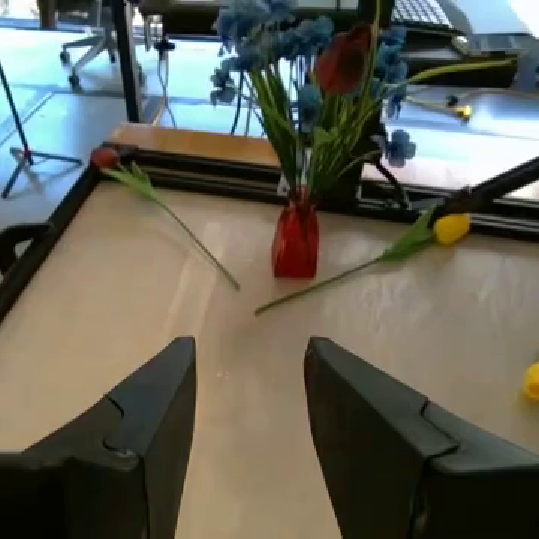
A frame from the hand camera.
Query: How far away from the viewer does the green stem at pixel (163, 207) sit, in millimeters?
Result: Approximately 710 millimeters.
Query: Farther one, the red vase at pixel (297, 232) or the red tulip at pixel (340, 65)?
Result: The red vase is deeper.
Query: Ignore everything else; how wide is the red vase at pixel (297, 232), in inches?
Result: I'd estimate 2.0 inches.
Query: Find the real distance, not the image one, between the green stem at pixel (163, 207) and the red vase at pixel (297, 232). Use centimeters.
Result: Around 23.0 centimeters.
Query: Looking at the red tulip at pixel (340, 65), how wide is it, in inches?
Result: Roughly 1.2 inches.
